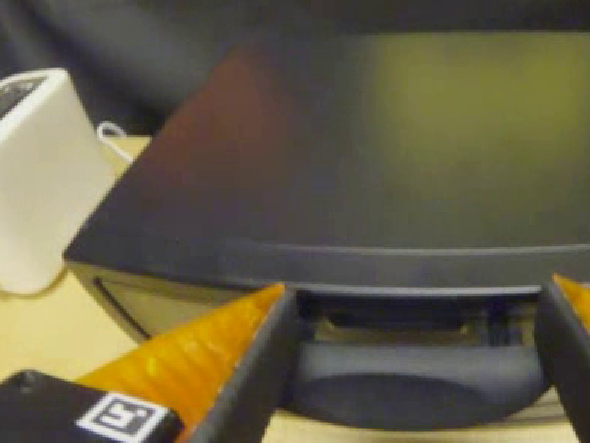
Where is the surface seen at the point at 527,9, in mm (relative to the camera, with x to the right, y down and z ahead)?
(287, -303, 523)

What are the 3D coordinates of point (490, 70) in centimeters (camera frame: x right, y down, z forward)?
(11.2, -9.9, 25.9)

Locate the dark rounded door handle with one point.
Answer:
(416, 384)

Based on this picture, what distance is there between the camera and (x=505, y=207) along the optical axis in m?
0.18

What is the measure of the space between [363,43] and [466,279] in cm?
22.5

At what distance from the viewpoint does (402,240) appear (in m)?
0.18

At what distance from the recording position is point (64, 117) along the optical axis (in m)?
0.46

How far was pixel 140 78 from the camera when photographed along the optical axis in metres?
0.70

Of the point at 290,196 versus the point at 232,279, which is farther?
the point at 290,196

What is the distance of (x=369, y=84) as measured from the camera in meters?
0.27

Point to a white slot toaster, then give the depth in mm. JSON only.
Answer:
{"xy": [6, 179], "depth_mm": 392}

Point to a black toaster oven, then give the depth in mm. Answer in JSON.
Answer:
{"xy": [469, 164], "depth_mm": 202}

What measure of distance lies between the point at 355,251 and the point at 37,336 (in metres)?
0.39

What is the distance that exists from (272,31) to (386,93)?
0.43 metres

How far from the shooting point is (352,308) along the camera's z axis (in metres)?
0.17

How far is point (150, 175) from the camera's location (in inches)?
9.47

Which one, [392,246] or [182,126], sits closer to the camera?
[392,246]

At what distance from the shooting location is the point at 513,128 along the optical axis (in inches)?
8.46

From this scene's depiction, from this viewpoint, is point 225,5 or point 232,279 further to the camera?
point 225,5

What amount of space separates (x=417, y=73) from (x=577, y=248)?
6.42 inches
